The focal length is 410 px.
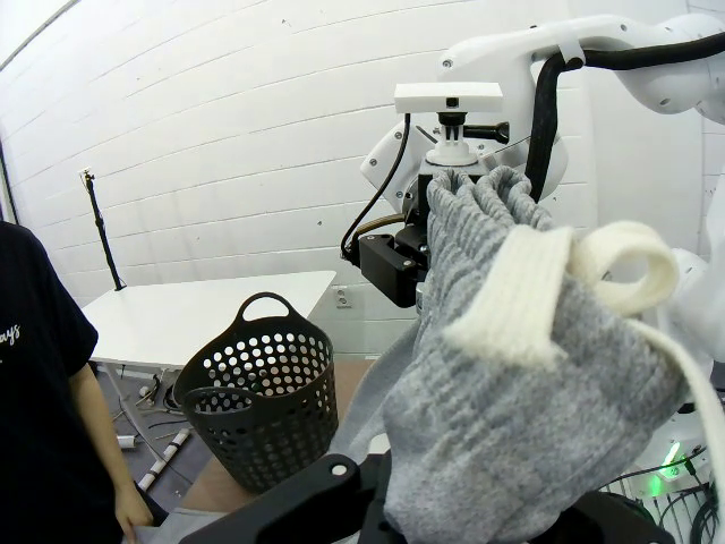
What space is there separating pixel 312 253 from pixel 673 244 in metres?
1.706

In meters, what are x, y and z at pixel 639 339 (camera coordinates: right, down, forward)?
(0.050, 0.011, 0.061)

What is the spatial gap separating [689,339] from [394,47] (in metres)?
1.504

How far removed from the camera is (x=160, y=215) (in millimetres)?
2017

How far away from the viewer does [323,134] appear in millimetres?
1686

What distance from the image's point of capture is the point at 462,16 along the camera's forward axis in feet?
4.574

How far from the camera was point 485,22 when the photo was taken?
4.539 ft

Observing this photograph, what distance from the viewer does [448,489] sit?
6.8 centimetres

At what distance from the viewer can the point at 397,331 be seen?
6.626 ft

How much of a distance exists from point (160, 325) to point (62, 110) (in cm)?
180.0

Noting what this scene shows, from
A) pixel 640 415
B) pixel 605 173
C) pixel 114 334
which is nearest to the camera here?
pixel 640 415

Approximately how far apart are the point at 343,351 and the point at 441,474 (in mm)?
2117

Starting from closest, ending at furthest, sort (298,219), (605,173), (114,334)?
(114,334)
(605,173)
(298,219)

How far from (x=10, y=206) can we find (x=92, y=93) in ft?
4.388

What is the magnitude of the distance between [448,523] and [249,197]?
192.2 centimetres

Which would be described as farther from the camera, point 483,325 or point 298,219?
point 298,219

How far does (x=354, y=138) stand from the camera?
166.6 cm

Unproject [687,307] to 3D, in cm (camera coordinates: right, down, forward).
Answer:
(47.6, 4.4, 46.2)

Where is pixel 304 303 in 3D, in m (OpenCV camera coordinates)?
(-0.172, 0.078, 1.229)

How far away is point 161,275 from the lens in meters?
2.167

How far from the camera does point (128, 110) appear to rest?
5.987 feet

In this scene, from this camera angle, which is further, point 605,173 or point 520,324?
point 605,173

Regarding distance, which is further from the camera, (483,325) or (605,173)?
(605,173)
